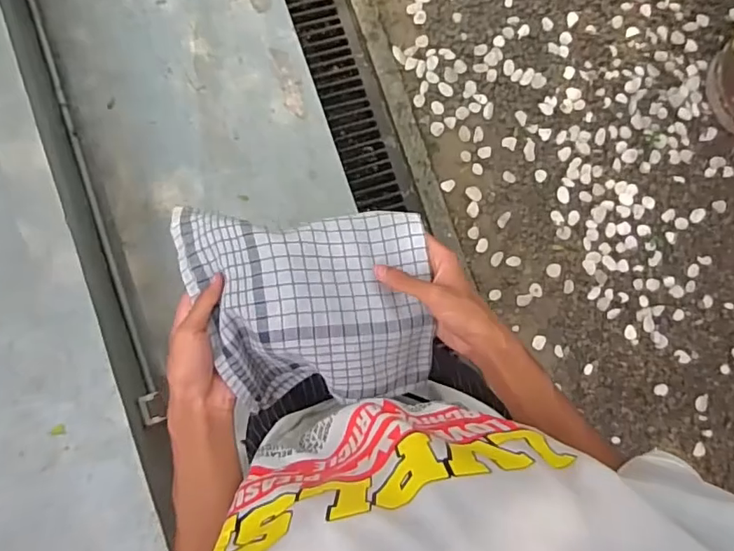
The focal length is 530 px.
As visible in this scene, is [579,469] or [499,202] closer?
[579,469]

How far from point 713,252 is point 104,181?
2.030m

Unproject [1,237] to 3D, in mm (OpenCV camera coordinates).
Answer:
(-789, -83, 1208)

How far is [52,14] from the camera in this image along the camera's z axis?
1612 millimetres

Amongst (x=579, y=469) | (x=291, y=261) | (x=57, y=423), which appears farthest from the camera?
(x=57, y=423)

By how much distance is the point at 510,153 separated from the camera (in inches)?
73.42

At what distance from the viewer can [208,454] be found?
1.566 feet

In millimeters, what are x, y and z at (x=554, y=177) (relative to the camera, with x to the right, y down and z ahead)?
(678, -353, 1854)

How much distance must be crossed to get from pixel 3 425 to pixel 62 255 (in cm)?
37.3

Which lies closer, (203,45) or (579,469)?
(579,469)

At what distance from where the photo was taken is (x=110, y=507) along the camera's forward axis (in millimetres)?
1185

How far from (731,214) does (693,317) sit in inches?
16.25

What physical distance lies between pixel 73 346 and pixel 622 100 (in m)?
1.884

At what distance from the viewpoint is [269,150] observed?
5.106 ft

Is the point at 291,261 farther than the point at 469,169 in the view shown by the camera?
No

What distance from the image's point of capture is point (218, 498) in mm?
473

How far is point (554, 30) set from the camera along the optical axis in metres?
1.900

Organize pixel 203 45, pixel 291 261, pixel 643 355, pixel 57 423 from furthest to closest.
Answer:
pixel 643 355, pixel 203 45, pixel 57 423, pixel 291 261

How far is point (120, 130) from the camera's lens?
1.567m

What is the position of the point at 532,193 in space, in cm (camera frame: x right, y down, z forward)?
(59.7, -29.3, 185.2)

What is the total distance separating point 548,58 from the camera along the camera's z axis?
1.890 metres

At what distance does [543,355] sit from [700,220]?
30.10 inches

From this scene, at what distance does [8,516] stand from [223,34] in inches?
52.69
